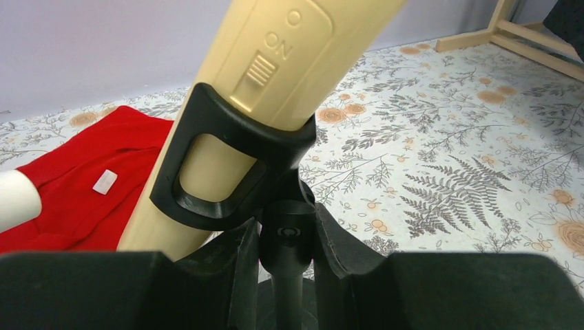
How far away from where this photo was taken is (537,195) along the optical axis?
0.323 meters

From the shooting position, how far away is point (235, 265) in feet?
0.236

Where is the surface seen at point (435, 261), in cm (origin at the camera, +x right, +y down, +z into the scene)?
(1.6, 1.1, 3.3)

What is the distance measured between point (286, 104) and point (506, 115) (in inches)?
19.14

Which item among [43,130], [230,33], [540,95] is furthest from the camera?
[540,95]

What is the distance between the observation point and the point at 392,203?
12.68 inches

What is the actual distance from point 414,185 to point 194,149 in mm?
310

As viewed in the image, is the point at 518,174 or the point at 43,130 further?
the point at 43,130

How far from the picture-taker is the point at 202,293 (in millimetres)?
48

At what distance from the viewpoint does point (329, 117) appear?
1.449 ft

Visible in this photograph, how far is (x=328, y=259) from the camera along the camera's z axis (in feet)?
0.262

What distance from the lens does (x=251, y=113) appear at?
0.234 ft

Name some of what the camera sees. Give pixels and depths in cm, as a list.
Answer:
- cream-yellow microphone [275,61]: 6.5 cm

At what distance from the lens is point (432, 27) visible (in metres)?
0.665

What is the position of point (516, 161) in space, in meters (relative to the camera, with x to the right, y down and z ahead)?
(0.276, -0.008, 0.362)

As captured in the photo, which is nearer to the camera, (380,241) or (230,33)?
(230,33)

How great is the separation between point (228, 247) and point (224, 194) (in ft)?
0.051
